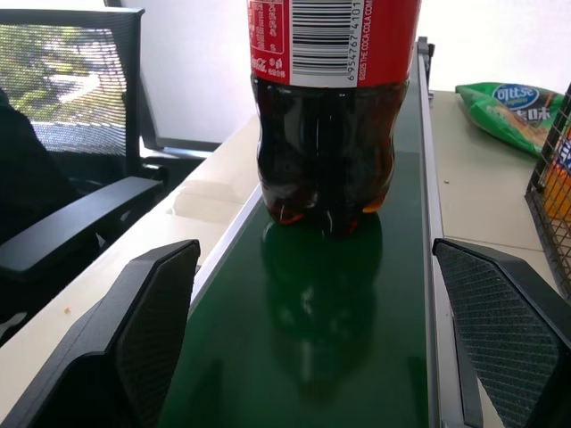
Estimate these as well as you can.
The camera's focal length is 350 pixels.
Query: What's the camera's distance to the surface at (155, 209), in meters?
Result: 0.309 m
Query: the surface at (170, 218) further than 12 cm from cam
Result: yep
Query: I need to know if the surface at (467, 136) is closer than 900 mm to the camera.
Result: yep
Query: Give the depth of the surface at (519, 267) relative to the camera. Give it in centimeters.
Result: 7.2 cm
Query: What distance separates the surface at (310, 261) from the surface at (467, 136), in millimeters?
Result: 354 mm
